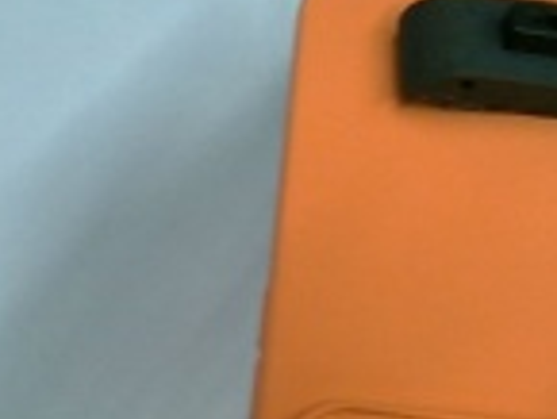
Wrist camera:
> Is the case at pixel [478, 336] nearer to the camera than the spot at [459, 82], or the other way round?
The case at pixel [478, 336], it seems.
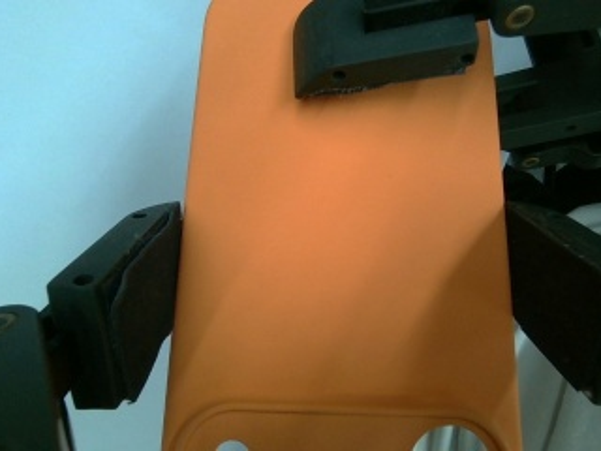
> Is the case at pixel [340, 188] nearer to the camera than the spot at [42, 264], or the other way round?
The case at pixel [340, 188], it seems.
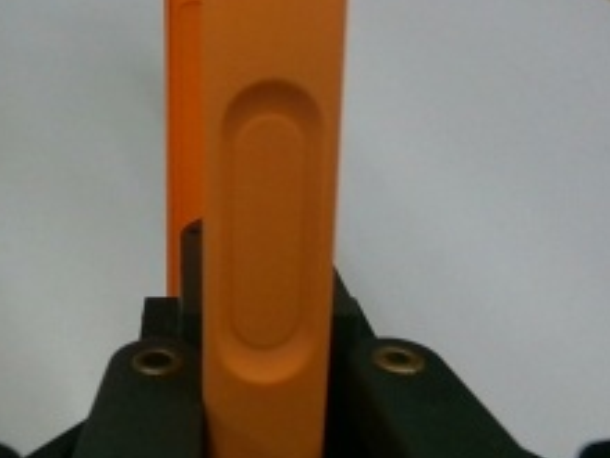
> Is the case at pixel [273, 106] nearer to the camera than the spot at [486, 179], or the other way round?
The case at pixel [273, 106], it seems.
